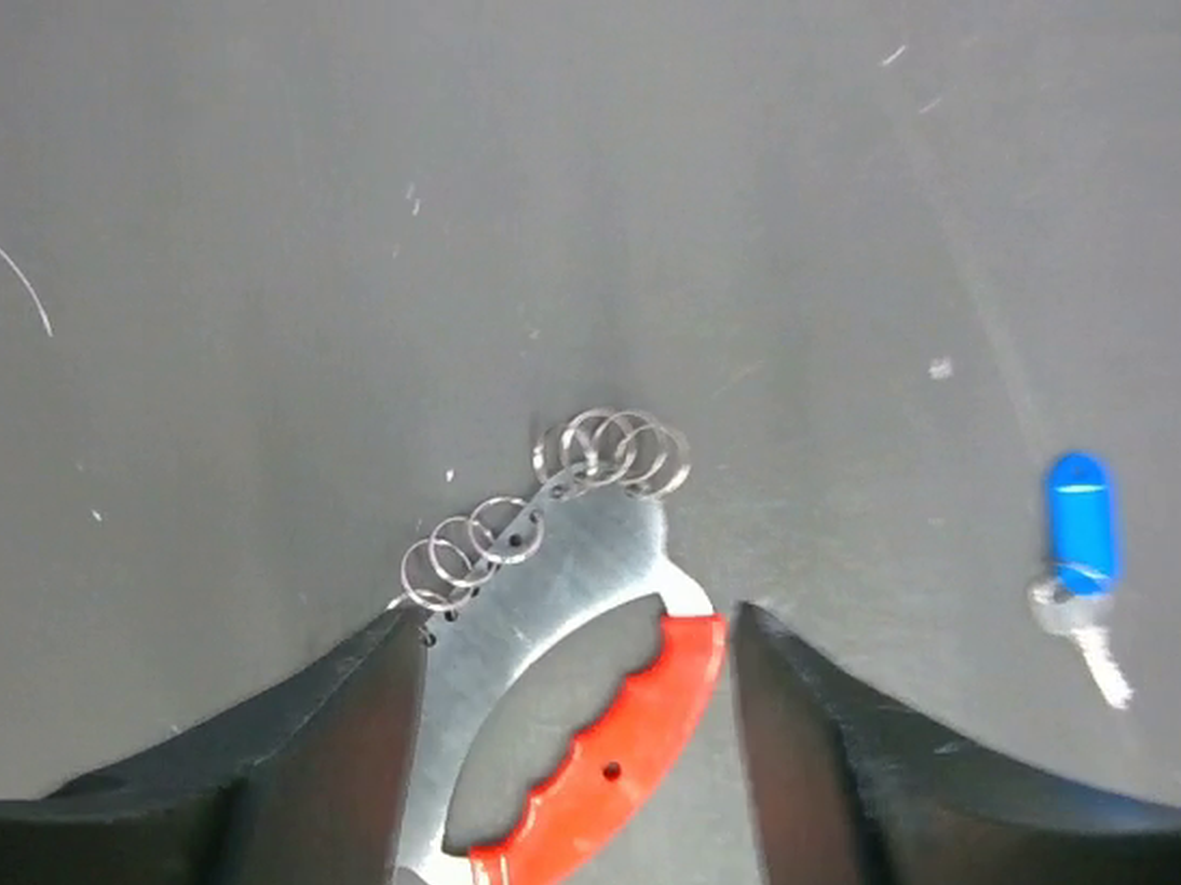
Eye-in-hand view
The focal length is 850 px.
Prompt: What length does the blue key have? Round it.
Response: 5 centimetres

Prompt: What's the as-the-crow-flies distance from the blue key at pixel (1082, 512) to the red handle at pixel (616, 760)? Round it.
Response: 18 centimetres

